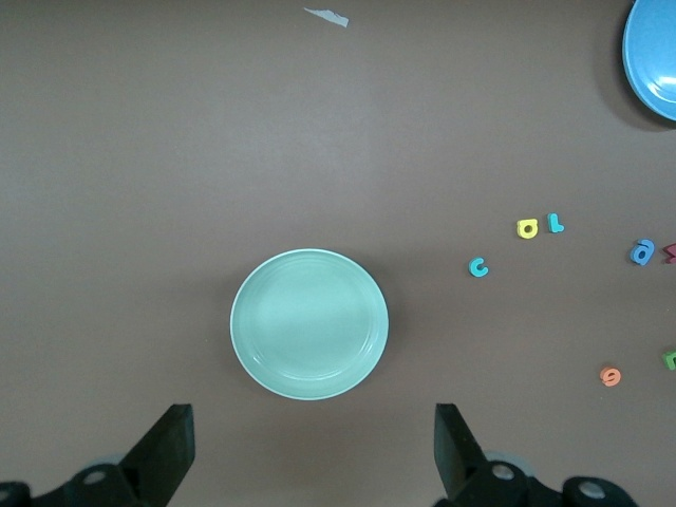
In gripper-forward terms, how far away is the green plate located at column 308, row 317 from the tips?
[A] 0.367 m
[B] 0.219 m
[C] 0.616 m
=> [A]
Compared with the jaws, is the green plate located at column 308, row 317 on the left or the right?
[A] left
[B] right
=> [A]
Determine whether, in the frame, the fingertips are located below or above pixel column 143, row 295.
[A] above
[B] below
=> [B]
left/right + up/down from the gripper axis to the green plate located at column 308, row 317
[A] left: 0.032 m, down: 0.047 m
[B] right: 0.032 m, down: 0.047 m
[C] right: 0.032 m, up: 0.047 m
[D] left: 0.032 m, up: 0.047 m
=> [A]
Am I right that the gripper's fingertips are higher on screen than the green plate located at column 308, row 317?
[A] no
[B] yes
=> [A]
